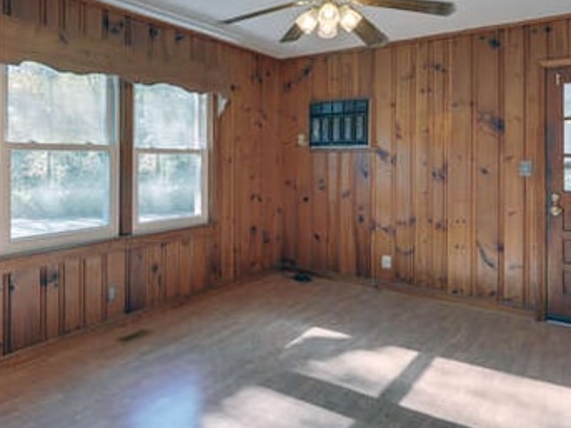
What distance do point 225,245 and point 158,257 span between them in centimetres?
98

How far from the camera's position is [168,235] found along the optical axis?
15.3 feet

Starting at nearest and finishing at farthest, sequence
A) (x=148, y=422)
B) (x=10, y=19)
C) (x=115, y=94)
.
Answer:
(x=148, y=422) < (x=10, y=19) < (x=115, y=94)

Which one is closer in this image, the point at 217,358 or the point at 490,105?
the point at 217,358

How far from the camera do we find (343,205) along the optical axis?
588cm

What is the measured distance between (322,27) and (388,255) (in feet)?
10.1

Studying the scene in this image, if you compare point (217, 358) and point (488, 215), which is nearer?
point (217, 358)

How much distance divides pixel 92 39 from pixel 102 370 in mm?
2288

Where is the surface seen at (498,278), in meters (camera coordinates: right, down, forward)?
(1.89, 0.59, 4.96)

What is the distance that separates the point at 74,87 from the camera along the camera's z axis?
3832 mm

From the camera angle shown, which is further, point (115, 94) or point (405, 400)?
point (115, 94)

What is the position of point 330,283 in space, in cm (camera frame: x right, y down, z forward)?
(46, 75, 576)

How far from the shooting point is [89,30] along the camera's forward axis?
3876 mm

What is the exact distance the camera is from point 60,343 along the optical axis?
3.69 metres

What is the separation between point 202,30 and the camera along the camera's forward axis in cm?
487

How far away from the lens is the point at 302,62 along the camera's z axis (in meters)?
6.06

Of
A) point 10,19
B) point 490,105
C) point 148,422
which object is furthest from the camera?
point 490,105

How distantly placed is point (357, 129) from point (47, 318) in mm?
3556

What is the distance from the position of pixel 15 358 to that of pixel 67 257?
76 centimetres

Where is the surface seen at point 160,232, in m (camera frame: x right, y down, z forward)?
(-1.10, 0.16, 4.62)

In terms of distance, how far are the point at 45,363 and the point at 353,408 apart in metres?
2.00

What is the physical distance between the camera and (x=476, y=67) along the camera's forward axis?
4.99m

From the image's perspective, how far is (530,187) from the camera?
474 cm
